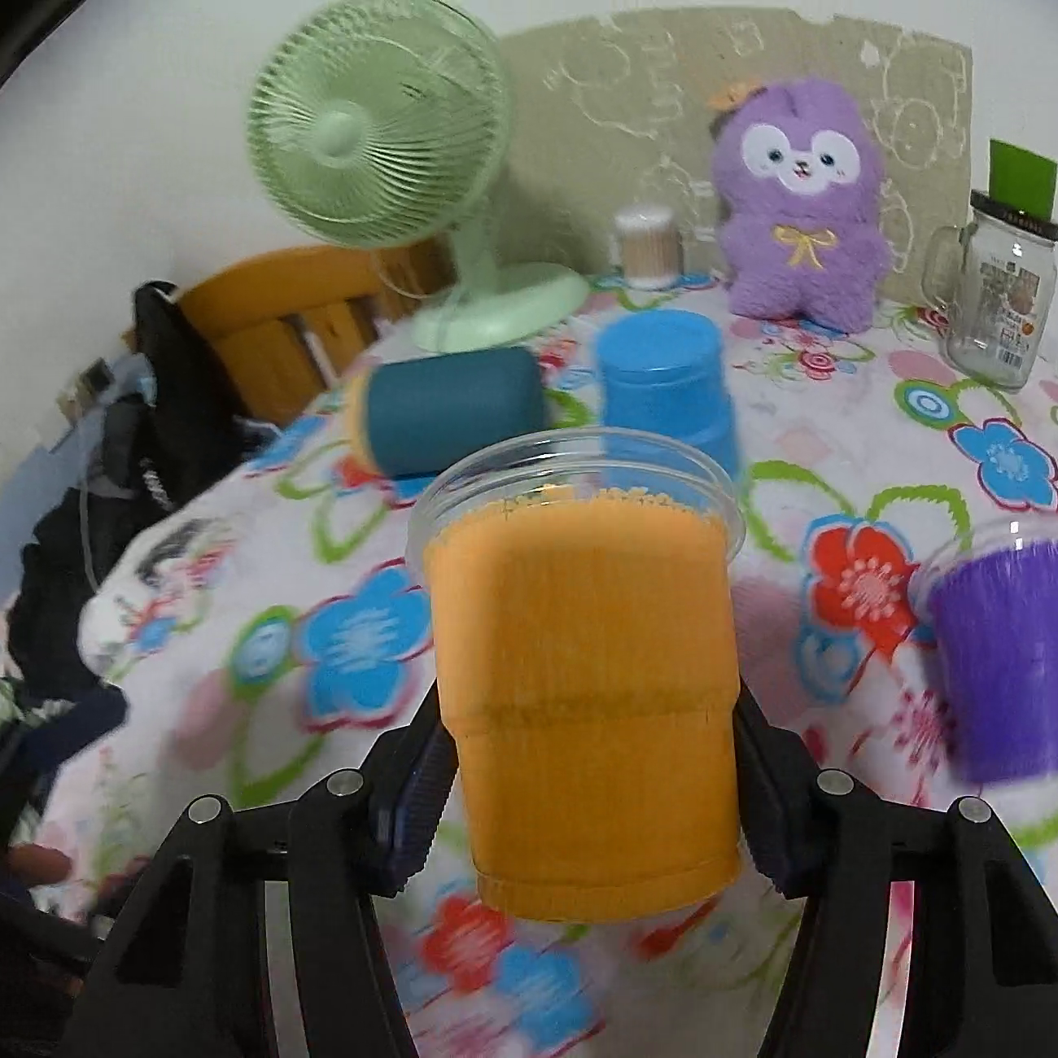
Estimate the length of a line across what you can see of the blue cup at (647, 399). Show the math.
Real span ~ 5.1 cm
Edge pixels: (603, 405), (726, 390)
Span in pixels = sqrt((726 - 603)**2 + (405 - 390)**2) = 124 px
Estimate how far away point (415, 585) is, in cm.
23.3
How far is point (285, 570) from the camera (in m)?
0.26
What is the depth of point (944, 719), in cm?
14.7
